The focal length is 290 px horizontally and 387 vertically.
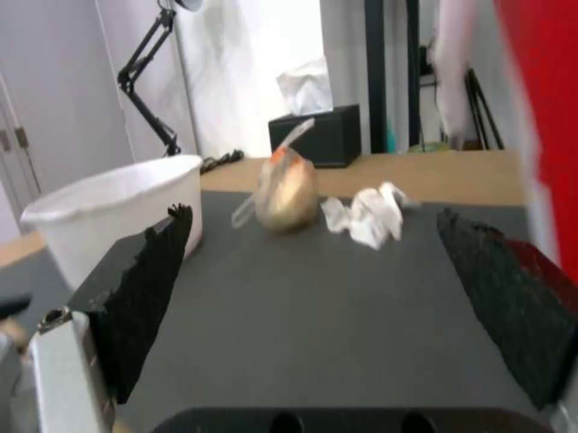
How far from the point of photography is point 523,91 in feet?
0.496

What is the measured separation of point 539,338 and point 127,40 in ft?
4.493

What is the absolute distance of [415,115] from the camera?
127.4 cm

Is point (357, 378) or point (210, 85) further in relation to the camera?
point (210, 85)

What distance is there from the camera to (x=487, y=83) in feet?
8.945

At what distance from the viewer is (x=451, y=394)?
0.627ft

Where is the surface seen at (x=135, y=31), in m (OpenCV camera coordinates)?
(-0.580, -0.524, 1.096)

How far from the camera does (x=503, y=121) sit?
8.992 feet

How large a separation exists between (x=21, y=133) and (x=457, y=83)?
3.835 ft

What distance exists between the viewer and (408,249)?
339mm

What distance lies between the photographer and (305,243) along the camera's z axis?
0.391 m

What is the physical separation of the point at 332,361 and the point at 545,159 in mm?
166

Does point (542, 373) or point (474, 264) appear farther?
point (474, 264)

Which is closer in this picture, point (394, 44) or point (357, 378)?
point (357, 378)

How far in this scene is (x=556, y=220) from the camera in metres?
0.136

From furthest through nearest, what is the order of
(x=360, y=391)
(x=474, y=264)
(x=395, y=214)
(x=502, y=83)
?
(x=502, y=83)
(x=395, y=214)
(x=360, y=391)
(x=474, y=264)

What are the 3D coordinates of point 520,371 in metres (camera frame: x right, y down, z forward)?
(0.064, 0.032, 0.080)

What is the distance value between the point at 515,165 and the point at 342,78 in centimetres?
48.0

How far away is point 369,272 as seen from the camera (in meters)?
0.316

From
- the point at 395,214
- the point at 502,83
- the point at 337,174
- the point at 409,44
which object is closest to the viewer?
the point at 395,214

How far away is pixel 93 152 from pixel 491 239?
1.325 meters

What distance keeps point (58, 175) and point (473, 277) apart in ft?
4.029

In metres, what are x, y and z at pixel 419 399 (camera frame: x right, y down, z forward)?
(0.086, 0.091, 0.191)
